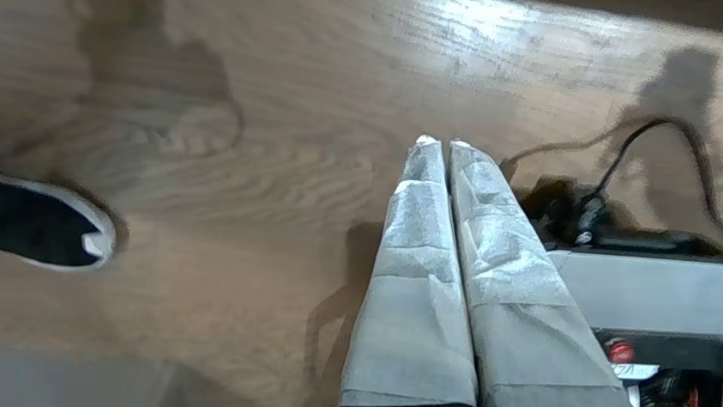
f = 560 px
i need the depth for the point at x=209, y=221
82.3cm.

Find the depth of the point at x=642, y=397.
72.8cm.

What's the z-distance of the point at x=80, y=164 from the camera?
78.8cm.

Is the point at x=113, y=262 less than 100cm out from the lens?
Yep.

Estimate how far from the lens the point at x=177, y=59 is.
73.9cm.

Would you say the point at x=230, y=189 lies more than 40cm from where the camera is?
Yep.

